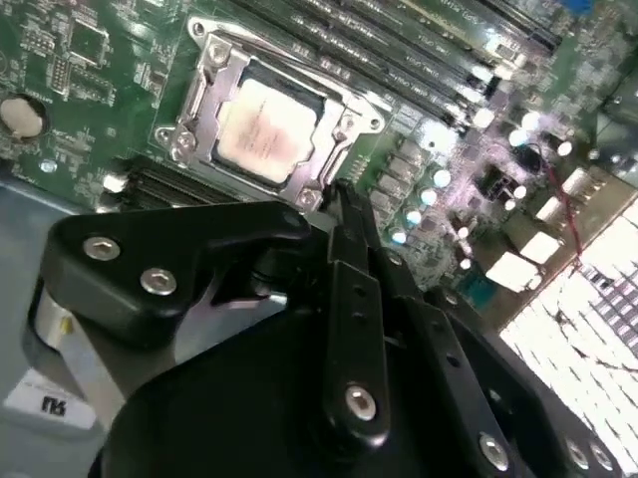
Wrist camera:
Q: How far does the camera sit from the point at (128,242)?
[A] 0.079 m [B] 0.018 m [C] 0.038 m [D] 0.162 m
A: A
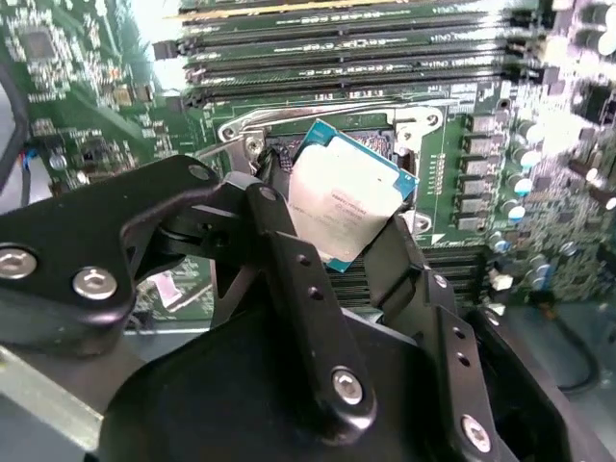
Q: How far does the camera sit from the point at (238,100)?
[A] 0.076 m [B] 0.170 m [C] 0.114 m [D] 0.255 m
A: B
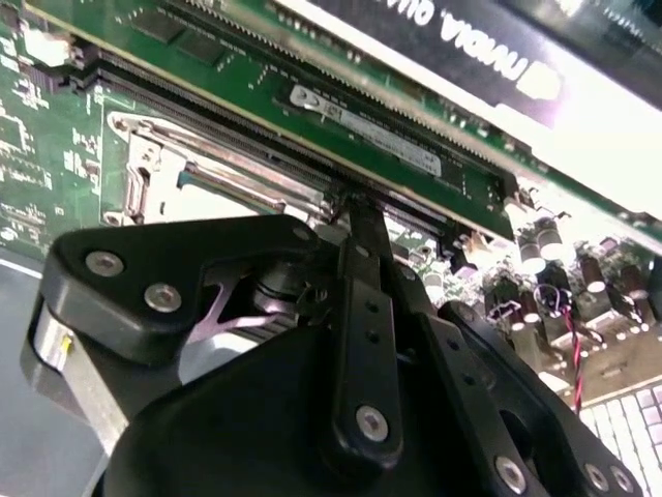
Q: How far does the camera sit from the point at (158,197)?
[A] 0.326 m [B] 0.652 m [C] 0.082 m [D] 0.163 m
A: D
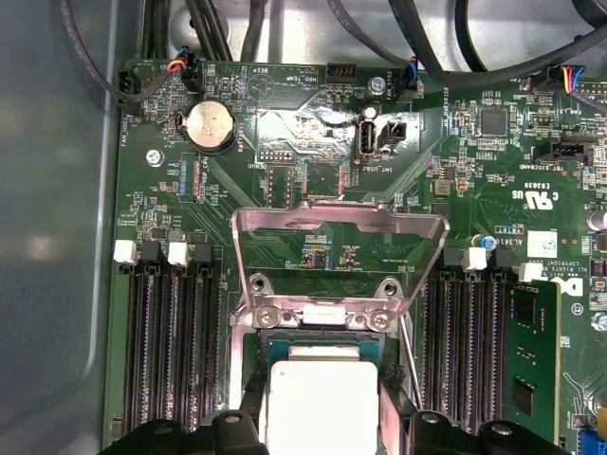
Q: How far does the camera sit from the point at (177,27)?
[A] 0.180 m [B] 0.115 m [C] 0.282 m
A: A
